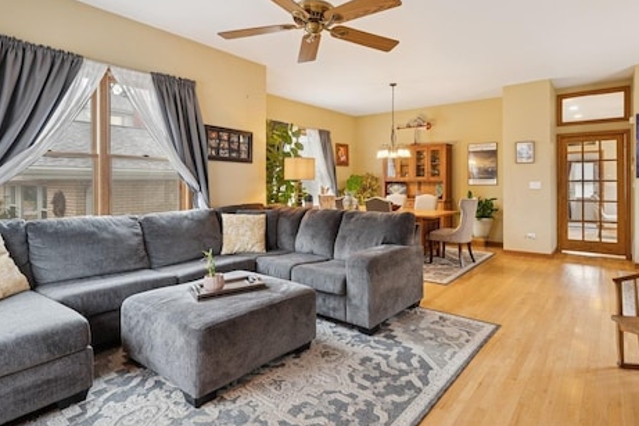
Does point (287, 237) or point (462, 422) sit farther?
point (287, 237)

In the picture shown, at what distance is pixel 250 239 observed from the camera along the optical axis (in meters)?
3.84

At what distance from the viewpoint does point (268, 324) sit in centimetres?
230

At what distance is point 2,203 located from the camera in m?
3.07

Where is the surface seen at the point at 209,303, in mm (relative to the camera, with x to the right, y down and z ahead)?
(-670, 546, 2316)

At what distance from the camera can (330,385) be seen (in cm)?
219

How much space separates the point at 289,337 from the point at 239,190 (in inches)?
102

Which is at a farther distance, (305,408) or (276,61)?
(276,61)

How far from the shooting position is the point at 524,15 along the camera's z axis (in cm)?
302

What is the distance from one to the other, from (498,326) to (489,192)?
4011 mm

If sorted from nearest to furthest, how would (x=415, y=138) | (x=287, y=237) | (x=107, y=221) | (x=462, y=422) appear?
(x=462, y=422)
(x=107, y=221)
(x=287, y=237)
(x=415, y=138)

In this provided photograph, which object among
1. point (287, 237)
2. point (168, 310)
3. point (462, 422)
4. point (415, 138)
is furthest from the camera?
point (415, 138)

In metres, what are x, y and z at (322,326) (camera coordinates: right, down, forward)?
(0.04, 0.93, 3.05)

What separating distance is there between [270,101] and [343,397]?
5120 millimetres

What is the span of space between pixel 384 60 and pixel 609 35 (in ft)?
7.98

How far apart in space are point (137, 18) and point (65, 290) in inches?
102

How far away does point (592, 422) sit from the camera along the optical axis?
1762mm

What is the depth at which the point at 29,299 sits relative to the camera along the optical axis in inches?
94.6

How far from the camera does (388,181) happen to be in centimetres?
737

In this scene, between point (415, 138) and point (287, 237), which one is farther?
point (415, 138)

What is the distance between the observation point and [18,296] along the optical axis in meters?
2.48

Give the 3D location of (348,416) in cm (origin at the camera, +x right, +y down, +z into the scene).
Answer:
(16, 103, 190)

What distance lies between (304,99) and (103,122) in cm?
364
